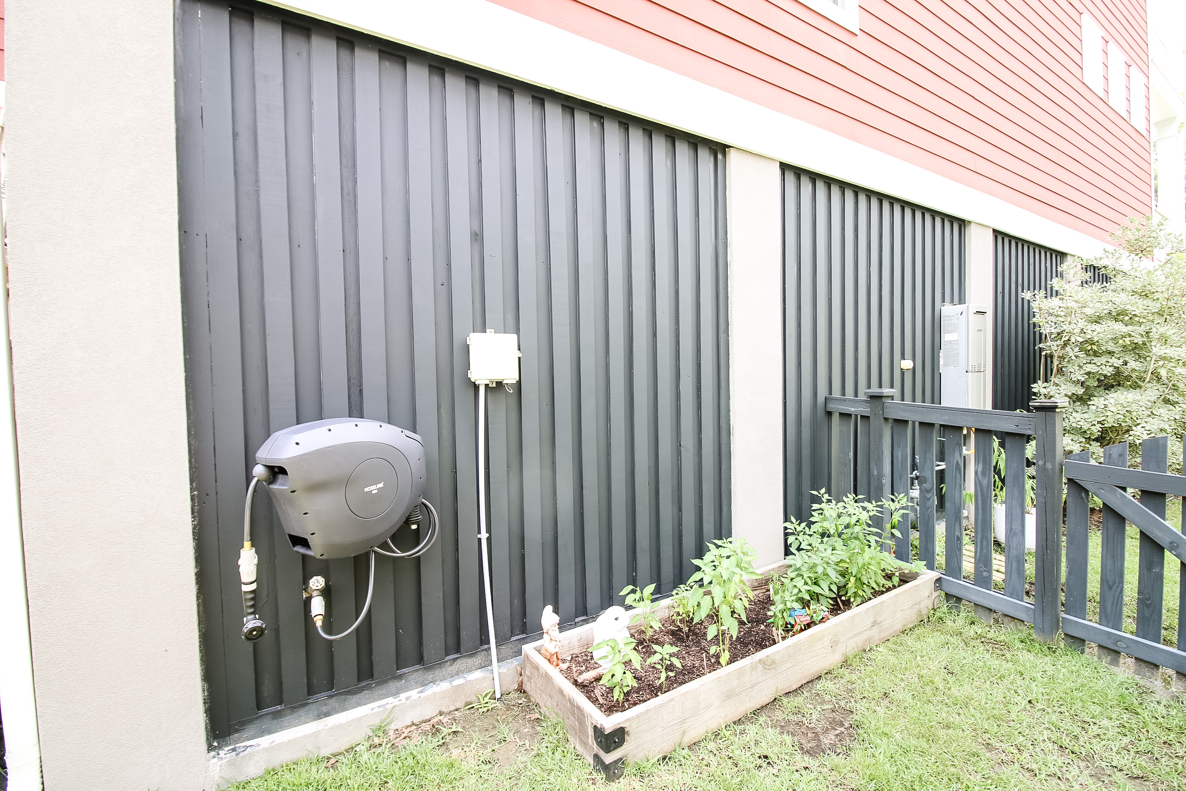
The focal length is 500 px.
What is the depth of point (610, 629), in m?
1.965
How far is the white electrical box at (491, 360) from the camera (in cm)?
200.2
